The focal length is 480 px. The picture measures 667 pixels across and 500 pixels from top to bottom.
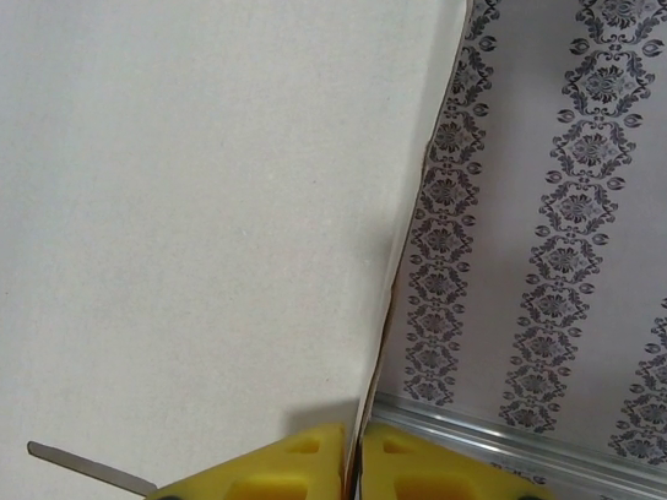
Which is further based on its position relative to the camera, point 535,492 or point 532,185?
point 532,185

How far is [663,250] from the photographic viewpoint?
1.498 ft

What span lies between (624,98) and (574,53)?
0.194 feet

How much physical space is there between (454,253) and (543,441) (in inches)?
11.52

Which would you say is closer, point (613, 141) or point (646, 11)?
point (646, 11)

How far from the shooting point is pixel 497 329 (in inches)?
22.64

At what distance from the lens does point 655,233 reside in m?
0.45

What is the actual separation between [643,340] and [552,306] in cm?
9.9

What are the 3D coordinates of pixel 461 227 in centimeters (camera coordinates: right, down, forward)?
(14.2, -2.5, 53.1)

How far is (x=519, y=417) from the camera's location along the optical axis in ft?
2.04

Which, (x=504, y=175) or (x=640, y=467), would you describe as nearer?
(x=504, y=175)

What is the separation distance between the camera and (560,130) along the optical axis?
0.45 m

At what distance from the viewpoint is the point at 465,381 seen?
63.2 cm

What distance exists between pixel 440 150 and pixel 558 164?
0.377ft

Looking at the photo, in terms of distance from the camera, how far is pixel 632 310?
0.50m

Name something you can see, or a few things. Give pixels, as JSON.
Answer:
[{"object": "white panel", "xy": [177, 210]}]

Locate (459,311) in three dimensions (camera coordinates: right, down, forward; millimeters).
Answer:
(154, 76, 584)

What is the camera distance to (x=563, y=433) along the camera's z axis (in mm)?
606
